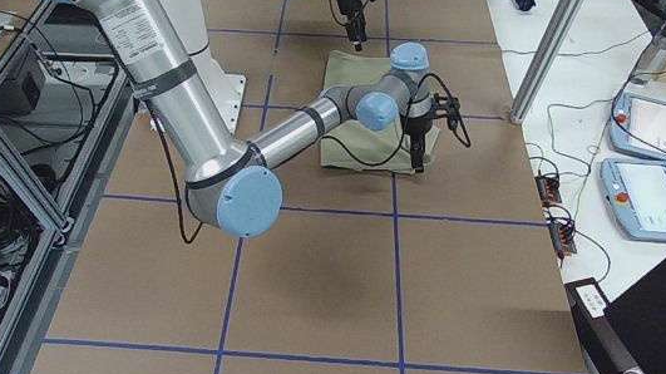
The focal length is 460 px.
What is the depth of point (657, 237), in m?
1.30
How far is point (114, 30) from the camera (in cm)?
60.6
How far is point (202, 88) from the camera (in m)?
0.68
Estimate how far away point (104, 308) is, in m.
1.08
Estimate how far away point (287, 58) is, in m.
1.62
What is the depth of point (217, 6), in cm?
179.8
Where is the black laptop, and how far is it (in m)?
(662, 320), 0.875 m
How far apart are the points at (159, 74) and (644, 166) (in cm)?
148.9
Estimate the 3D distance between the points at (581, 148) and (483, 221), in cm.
56.9
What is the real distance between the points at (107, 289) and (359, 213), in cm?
65.4
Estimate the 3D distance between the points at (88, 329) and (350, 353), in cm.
59.4
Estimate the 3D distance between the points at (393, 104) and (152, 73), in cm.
48.3
